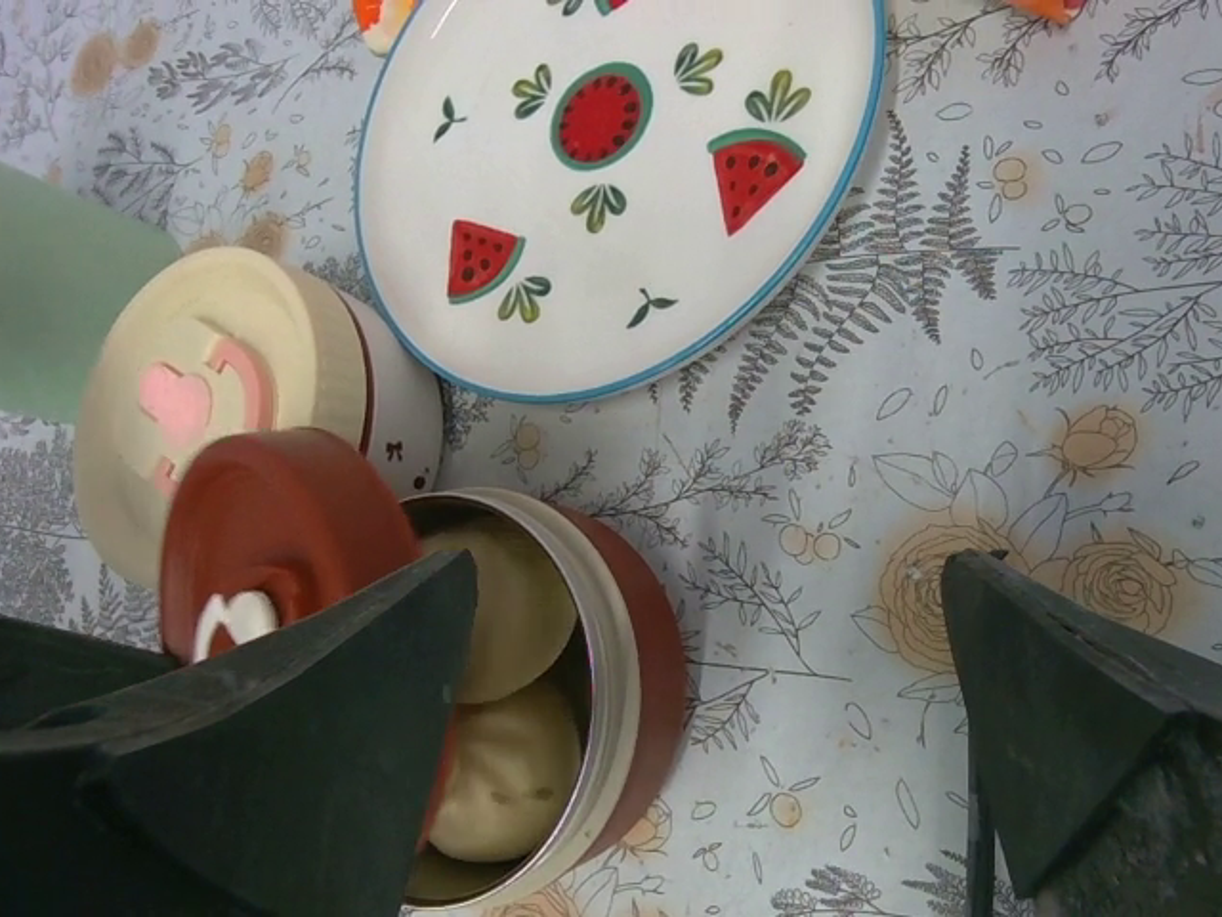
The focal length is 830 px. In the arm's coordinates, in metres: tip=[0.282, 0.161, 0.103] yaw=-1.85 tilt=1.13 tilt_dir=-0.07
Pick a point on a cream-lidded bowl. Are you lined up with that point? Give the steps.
Cream-lidded bowl: at (247, 352)
Going straight down, the gripper lands at: (849, 596)
Error right in the image ~ -0.178 m
Error up in the image ~ 0.079 m
Image right, in the arm's axes = (cos(yaw), sin(yaw)) = (cos(-1.85), sin(-1.85)) = (-0.276, -0.961)
Image up, in the arm's axes = (-sin(yaw), cos(yaw)) = (0.961, -0.276)
Move = error right * image right + error up * image up = -0.178 * (-0.276, -0.961) + 0.079 * (0.961, -0.276) = (0.125, 0.149) m
New position = tip + move = (0.282, 0.161) + (0.125, 0.149) = (0.407, 0.310) m
Length of the move = sqrt(0.125**2 + 0.149**2) = 0.194 m
Lined up (within 0.02 m)? 0.194 >= 0.02, so no
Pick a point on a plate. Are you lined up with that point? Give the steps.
Plate: at (617, 142)
Going straight down, the gripper lands at: (849, 596)
Error right in the image ~ -0.073 m
Error up in the image ~ 0.158 m
Image right, in the arm's axes = (cos(yaw), sin(yaw)) = (cos(-1.85), sin(-1.85)) = (-0.276, -0.961)
Image up, in the arm's axes = (-sin(yaw), cos(yaw)) = (0.961, -0.276)
Move = error right * image right + error up * image up = -0.073 * (-0.276, -0.961) + 0.158 * (0.961, -0.276) = (0.172, 0.027) m
New position = tip + move = (0.282, 0.161) + (0.172, 0.027) = (0.454, 0.188) m
Length of the move = sqrt(0.172**2 + 0.027**2) = 0.174 m
Lined up (within 0.02 m)? 0.174 >= 0.02, so no
